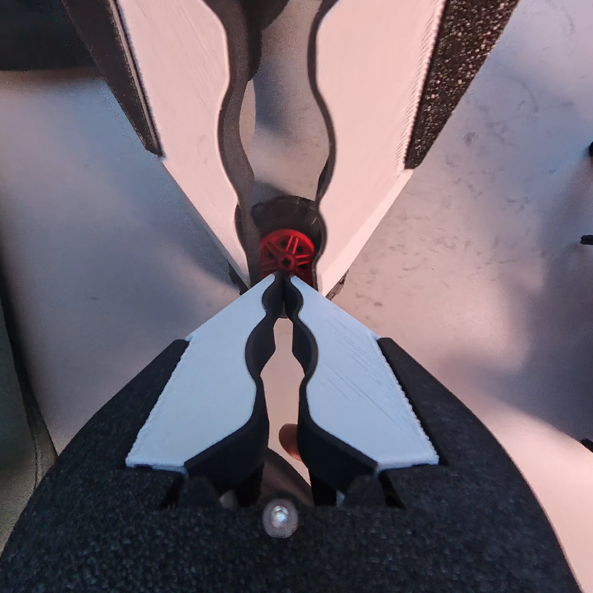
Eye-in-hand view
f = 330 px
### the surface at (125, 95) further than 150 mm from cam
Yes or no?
no

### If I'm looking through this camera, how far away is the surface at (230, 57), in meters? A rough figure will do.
0.08 m

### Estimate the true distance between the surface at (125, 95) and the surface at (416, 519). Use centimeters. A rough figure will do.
11 cm

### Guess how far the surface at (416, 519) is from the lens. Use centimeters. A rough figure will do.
5 cm

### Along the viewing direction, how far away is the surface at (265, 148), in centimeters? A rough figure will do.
16 cm

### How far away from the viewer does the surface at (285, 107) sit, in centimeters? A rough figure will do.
16 cm

